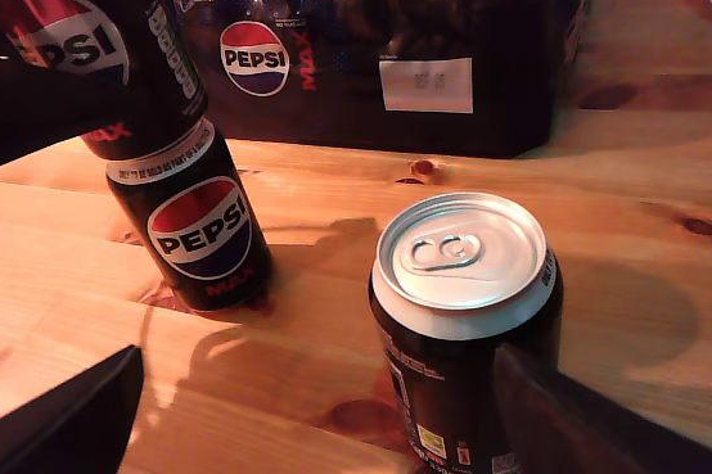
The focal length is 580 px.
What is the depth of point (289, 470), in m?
0.27
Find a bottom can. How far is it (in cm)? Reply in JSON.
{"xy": [464, 281], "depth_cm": 18.1}
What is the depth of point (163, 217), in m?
0.29
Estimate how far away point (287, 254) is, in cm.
37.5
